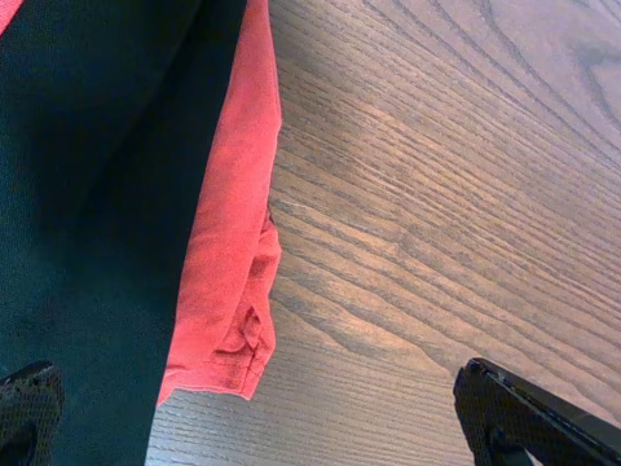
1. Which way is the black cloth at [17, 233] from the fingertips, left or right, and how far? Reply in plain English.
Something like 0.093 meters left.
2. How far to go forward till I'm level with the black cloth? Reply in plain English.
The black cloth: 0.074 meters.
